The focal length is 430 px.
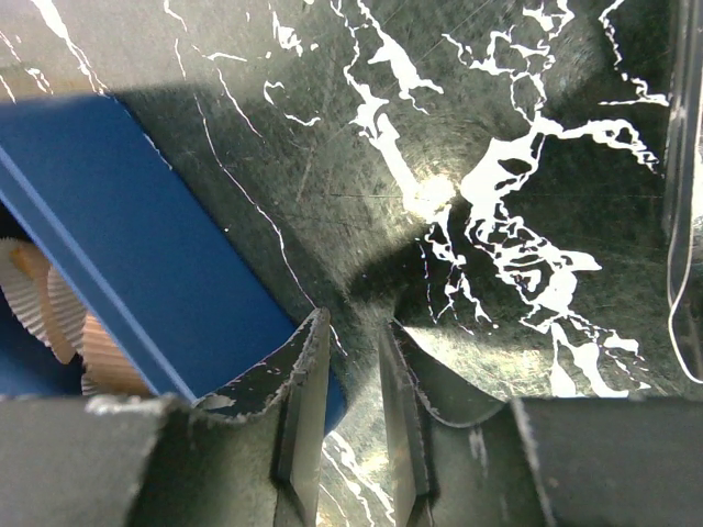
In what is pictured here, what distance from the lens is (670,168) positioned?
0.311 ft

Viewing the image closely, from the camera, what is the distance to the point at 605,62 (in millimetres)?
93

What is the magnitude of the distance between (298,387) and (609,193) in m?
0.086

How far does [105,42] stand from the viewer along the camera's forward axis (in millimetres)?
169

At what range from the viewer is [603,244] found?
0.355 feet

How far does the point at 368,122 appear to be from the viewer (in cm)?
12.7

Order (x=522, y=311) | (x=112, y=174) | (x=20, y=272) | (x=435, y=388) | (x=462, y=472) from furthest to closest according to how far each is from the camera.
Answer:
(x=20, y=272)
(x=112, y=174)
(x=522, y=311)
(x=435, y=388)
(x=462, y=472)

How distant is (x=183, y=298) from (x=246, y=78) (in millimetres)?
76

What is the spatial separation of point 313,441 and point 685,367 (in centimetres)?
10.0

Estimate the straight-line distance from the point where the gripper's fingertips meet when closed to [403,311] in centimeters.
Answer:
1.9

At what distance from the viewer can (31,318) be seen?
22.4 cm

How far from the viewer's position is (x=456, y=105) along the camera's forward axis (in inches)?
4.42

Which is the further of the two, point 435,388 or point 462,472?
point 435,388

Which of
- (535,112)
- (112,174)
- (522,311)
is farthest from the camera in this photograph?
(112,174)

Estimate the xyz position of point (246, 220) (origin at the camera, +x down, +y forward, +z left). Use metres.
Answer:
(-0.019, 0.170, 0.043)

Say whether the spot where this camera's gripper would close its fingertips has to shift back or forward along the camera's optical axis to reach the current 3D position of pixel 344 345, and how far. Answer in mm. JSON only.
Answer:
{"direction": "forward", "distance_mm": 22}

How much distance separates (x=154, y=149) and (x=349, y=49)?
0.099 meters

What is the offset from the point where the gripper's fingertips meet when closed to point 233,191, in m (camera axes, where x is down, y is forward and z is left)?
(-0.049, 0.018, 0.046)

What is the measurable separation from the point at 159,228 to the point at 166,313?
3.4cm

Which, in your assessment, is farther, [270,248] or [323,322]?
[270,248]

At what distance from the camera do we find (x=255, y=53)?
136 mm

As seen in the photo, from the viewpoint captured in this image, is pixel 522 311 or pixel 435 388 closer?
pixel 435 388

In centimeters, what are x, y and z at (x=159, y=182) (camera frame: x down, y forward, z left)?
(-3.3, 16.6, 7.6)

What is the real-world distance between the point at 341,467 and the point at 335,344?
75 mm

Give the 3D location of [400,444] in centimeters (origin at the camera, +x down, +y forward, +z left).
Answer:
(3.6, 8.9, -0.9)

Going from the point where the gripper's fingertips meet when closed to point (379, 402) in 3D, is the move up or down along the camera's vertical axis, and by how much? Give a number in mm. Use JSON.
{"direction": "down", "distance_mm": 35}

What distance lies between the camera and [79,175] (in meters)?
0.143
